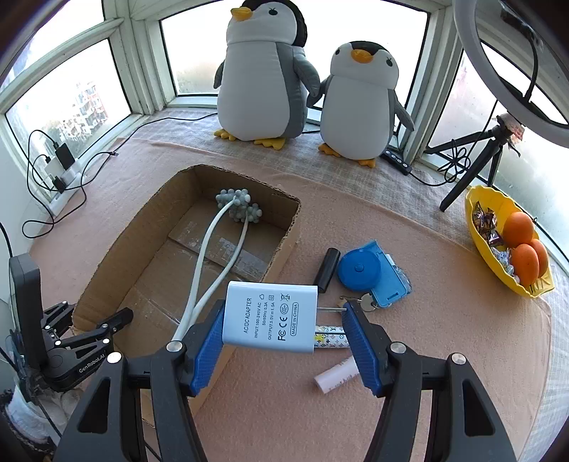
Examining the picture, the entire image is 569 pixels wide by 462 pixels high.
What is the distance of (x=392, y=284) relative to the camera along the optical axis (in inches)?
8.73

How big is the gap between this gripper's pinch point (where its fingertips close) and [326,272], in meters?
0.115

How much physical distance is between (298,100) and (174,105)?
442 millimetres

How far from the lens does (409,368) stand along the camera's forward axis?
0.060 metres

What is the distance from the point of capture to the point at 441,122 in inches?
11.55

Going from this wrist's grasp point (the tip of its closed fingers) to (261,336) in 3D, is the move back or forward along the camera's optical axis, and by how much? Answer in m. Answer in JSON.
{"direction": "back", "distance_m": 0.032}

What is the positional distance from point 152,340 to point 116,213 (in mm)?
243

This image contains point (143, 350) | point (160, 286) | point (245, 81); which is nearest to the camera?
point (143, 350)

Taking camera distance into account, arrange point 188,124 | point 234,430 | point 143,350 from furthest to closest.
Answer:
1. point 188,124
2. point 143,350
3. point 234,430

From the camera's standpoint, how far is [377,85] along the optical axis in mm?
229

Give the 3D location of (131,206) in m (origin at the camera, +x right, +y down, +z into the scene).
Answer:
(-0.265, -0.070, 0.306)

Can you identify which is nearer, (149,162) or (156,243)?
(156,243)

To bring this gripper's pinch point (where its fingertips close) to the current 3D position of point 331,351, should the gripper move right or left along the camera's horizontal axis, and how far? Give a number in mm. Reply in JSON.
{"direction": "right", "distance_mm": 46}

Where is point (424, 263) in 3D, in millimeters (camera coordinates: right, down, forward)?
(187, 23, 255)

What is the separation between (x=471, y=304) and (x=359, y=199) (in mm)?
234

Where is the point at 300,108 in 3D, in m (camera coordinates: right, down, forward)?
(0.026, -0.239, 0.326)

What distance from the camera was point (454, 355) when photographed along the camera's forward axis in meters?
0.062

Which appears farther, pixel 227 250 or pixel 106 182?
pixel 106 182

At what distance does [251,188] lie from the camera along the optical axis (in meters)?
0.243

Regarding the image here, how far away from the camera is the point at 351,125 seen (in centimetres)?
29.7

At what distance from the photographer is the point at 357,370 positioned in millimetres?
180

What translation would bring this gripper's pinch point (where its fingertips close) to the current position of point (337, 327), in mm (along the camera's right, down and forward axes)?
(51, 46, 80)

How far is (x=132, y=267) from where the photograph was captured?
0.226 meters

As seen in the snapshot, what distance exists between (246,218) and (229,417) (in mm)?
226

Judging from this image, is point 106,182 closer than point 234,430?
No

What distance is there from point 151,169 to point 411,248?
46.9 cm

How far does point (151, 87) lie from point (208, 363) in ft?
2.383
